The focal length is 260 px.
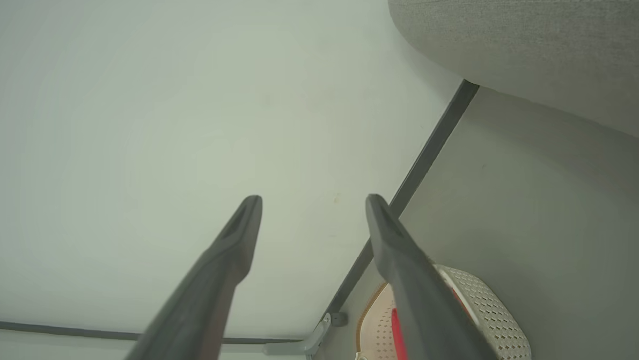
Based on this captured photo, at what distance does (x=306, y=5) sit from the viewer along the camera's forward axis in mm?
470

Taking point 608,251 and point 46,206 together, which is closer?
point 608,251

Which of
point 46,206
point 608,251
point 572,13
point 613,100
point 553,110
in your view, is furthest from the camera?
point 46,206

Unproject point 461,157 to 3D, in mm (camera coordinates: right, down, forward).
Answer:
(335, -53, 611)

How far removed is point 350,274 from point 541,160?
24.94 inches

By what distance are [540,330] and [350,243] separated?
1.621 feet

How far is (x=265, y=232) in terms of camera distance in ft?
2.38

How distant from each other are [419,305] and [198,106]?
0.56 meters

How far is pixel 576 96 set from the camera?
9.36 inches

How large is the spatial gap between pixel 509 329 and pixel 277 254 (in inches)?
22.84

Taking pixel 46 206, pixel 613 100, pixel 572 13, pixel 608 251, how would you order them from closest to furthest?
pixel 572 13, pixel 613 100, pixel 608 251, pixel 46 206

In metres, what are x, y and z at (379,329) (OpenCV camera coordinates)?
(0.143, 0.353, 0.595)

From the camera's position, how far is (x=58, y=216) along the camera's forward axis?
59.7cm

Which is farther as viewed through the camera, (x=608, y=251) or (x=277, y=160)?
(x=277, y=160)

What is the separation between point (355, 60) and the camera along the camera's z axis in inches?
21.00

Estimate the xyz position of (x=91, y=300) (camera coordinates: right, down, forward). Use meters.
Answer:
(-0.684, 0.360, 0.750)

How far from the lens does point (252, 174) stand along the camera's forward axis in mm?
627

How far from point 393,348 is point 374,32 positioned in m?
0.70

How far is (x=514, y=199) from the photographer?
0.48m

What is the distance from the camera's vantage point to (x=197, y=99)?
1.709ft

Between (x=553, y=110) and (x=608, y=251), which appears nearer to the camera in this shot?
(x=608, y=251)

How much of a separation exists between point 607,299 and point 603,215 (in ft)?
0.38

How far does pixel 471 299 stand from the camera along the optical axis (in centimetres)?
41.1
